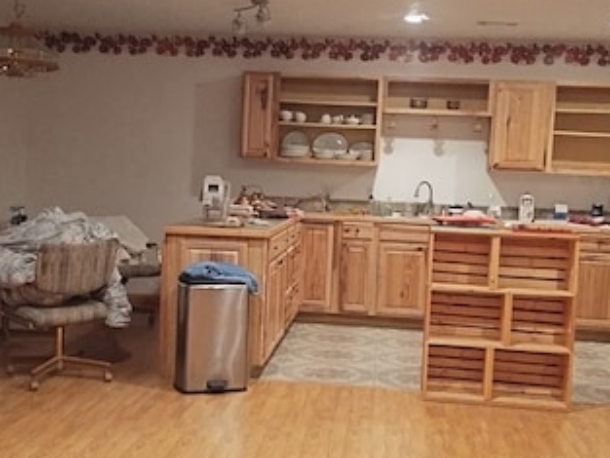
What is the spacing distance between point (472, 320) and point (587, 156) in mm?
2952

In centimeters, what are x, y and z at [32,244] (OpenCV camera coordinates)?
(-155, 9, 446)

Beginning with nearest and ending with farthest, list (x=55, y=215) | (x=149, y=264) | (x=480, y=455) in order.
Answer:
(x=480, y=455) → (x=55, y=215) → (x=149, y=264)

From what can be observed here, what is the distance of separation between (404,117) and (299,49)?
113cm

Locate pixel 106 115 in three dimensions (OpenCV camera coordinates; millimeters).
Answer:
(-1832, -1041, 7219)

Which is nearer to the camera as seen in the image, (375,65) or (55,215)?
(55,215)

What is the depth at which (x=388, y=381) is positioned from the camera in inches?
200

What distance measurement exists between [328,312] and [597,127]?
2869mm

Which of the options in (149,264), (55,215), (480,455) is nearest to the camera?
(480,455)

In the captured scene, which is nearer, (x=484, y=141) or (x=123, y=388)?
(x=123, y=388)

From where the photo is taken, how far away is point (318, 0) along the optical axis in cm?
543

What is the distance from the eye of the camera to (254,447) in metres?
3.73

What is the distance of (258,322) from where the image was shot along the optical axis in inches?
195

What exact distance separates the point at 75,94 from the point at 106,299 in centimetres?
308

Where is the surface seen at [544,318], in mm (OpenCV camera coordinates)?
(1409, 527, 4692)

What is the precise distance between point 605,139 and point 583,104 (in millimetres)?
368

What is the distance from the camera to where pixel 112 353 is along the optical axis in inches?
213

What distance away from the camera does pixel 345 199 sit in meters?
7.20

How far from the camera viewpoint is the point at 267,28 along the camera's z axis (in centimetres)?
663

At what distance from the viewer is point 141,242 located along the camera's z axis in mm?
6245

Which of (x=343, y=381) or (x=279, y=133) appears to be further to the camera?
(x=279, y=133)

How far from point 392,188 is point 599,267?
1871 millimetres

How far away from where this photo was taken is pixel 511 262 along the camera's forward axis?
465cm
